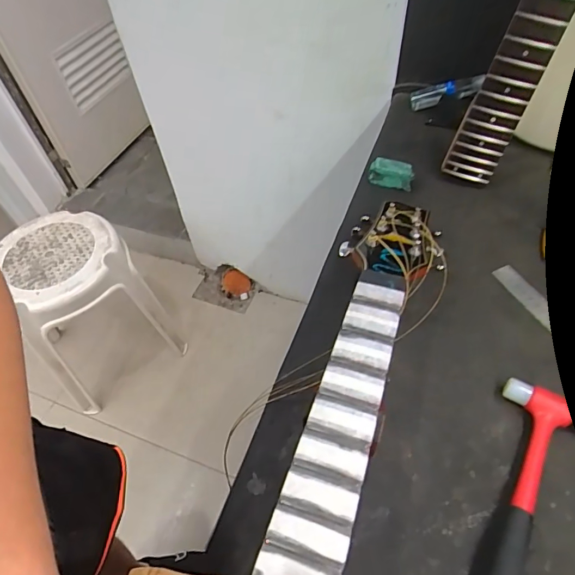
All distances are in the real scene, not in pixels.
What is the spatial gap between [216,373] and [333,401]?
3.343 feet

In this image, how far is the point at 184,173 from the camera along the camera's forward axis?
1294 millimetres

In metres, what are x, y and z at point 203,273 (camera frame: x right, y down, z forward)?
(-0.307, -0.053, 1.550)

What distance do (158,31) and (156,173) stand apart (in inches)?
34.12

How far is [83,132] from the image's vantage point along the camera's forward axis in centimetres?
165.2

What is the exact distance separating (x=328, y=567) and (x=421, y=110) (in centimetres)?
67.1

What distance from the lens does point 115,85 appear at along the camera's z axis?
5.081 feet

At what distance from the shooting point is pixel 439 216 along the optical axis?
22.39 inches

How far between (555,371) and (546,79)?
0.337 metres

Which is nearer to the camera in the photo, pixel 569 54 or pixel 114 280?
pixel 569 54

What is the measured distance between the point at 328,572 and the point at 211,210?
3.958 feet

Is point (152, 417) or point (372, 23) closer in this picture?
point (372, 23)

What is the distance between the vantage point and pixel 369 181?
62.2 cm

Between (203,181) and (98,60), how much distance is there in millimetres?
641

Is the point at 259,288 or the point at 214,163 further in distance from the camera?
the point at 259,288

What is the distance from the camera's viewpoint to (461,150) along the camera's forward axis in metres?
0.576

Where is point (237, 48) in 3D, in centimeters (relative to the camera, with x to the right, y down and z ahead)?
(-10.4, -49.7, 88.3)

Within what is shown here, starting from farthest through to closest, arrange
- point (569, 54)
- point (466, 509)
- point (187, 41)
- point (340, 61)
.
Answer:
point (187, 41)
point (340, 61)
point (569, 54)
point (466, 509)

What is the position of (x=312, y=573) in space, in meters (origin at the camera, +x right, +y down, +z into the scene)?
(0.015, 0.173, 0.258)

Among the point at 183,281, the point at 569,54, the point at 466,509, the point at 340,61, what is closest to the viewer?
the point at 466,509

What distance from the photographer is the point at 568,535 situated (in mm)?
357

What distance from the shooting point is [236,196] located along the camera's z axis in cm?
129.0

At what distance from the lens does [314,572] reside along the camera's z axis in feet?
0.846
